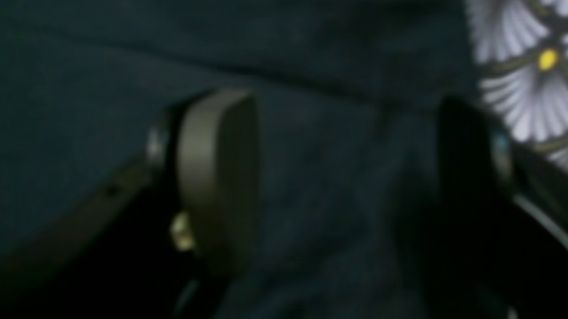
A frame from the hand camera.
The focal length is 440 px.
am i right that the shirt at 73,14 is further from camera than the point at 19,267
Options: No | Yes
Yes
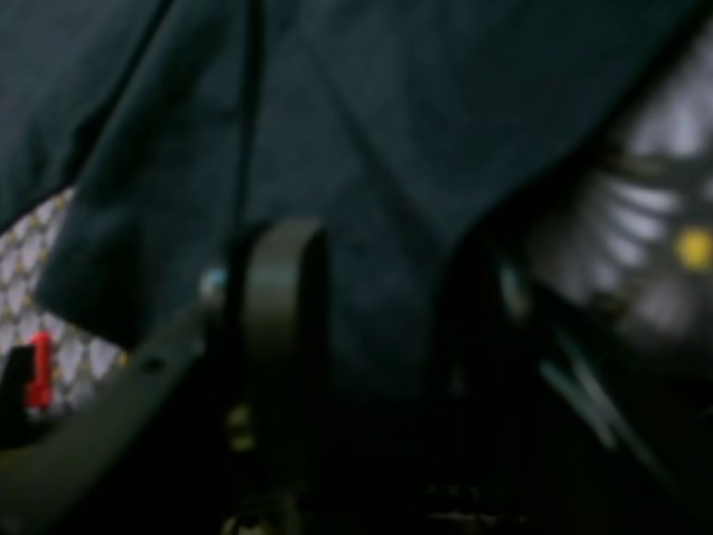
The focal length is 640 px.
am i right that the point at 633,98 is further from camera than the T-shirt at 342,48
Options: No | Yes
No
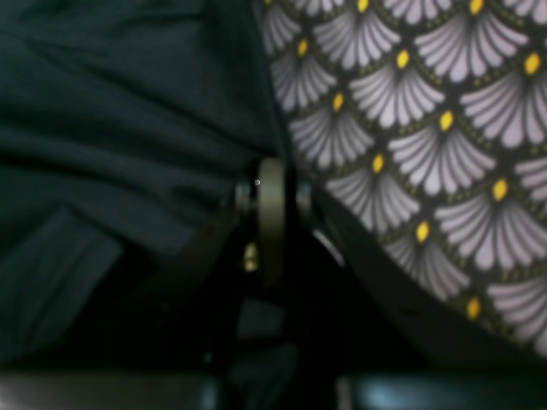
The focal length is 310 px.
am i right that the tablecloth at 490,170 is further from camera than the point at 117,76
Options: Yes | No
No
